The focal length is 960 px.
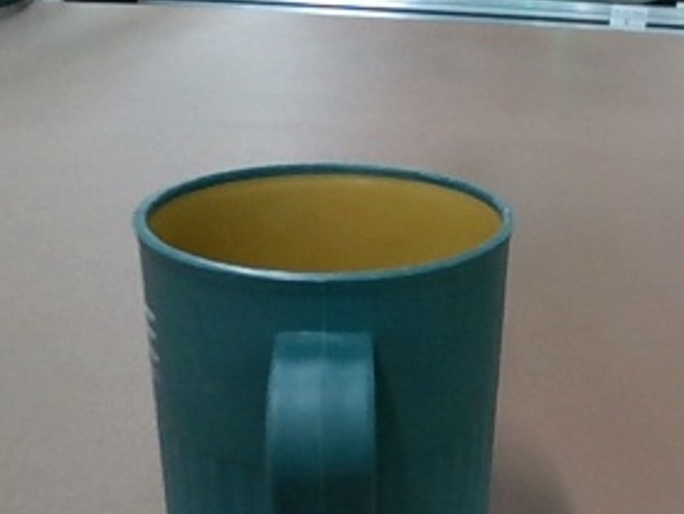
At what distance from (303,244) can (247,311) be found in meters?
0.07

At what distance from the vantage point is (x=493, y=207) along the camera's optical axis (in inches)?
8.58

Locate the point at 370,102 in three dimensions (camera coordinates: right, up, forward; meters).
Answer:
(0.027, 0.136, 0.843)

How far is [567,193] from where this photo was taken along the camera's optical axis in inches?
22.65

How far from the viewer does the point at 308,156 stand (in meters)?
0.65

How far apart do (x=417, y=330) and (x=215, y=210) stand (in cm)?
7.1

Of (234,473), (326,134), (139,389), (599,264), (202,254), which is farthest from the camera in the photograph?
(326,134)

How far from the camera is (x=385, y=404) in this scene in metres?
0.18

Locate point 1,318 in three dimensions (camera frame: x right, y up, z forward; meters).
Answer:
(-0.129, -0.024, 0.394)

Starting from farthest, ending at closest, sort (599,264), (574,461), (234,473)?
(599,264), (574,461), (234,473)

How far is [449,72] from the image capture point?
1.01 metres

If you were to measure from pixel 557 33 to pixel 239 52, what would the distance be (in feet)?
1.78

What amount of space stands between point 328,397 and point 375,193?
3.56 inches

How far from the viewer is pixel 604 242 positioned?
1.594 feet

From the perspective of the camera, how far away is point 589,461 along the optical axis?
0.29 metres

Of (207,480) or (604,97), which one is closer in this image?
(207,480)

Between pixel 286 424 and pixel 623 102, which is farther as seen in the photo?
pixel 623 102

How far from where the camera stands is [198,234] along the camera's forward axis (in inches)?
9.01

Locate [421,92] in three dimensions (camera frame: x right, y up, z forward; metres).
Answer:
(0.077, 0.156, 0.906)

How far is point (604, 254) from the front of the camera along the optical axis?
18.45 inches

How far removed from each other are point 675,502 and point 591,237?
0.815 feet

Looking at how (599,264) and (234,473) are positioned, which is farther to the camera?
(599,264)

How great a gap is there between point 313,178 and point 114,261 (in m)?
0.23
